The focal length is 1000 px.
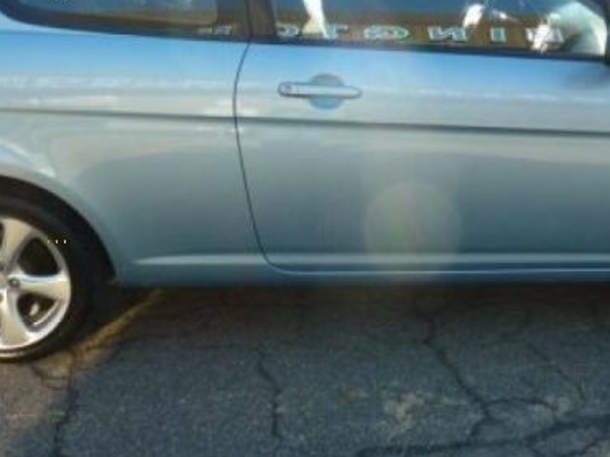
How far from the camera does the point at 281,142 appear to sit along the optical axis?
3164 millimetres

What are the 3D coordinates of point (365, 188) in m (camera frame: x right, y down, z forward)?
(0.20, -0.13, 3.23)

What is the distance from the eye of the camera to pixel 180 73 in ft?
10.3

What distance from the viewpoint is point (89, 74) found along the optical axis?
3163 mm

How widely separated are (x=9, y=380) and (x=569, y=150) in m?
2.00

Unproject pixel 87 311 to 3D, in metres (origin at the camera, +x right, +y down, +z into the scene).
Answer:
(-0.73, 0.28, 3.49)

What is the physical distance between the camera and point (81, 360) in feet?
11.6

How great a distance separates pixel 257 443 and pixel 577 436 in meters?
0.97

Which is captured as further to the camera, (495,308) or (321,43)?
(495,308)

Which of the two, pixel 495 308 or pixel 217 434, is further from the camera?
pixel 495 308

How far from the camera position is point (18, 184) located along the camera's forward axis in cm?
333

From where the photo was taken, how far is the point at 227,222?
3.32m

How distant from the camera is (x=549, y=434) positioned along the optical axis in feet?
9.99

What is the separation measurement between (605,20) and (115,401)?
6.61 ft

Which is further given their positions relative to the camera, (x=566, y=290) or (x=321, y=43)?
(x=566, y=290)

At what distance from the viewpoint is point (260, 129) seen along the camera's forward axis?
10.3 ft

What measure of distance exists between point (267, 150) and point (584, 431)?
1.31 m

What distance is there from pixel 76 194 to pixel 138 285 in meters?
0.40

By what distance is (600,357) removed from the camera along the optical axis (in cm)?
347

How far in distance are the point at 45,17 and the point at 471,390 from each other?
1.83 meters

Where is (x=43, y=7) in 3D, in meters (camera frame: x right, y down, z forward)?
(-0.84, -0.71, 3.24)
